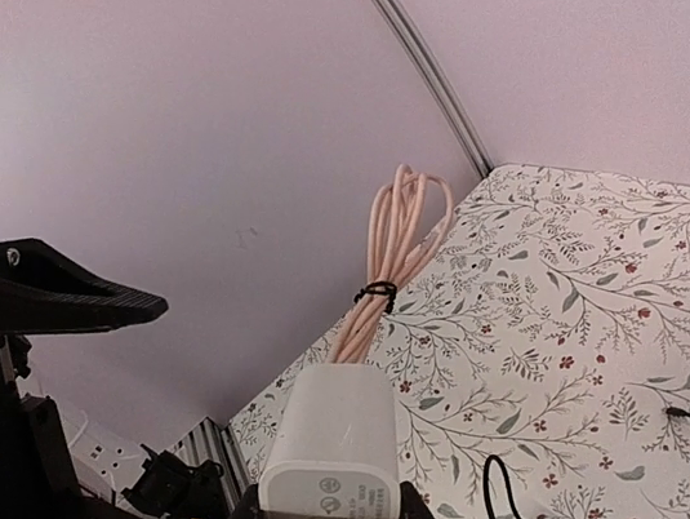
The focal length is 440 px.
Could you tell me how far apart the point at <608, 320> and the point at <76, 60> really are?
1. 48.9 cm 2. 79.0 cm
2
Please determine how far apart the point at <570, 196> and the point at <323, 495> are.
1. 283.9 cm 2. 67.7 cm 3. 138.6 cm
2
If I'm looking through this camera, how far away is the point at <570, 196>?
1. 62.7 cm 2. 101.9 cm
1
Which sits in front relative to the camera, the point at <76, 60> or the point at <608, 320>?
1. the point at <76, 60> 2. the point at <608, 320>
2
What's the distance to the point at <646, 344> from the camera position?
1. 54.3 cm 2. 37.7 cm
2
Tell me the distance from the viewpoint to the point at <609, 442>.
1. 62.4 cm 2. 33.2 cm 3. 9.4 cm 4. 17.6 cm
2
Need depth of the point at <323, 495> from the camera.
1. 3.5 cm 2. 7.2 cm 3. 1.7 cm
2
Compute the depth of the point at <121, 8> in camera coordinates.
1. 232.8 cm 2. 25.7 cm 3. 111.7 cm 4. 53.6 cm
4
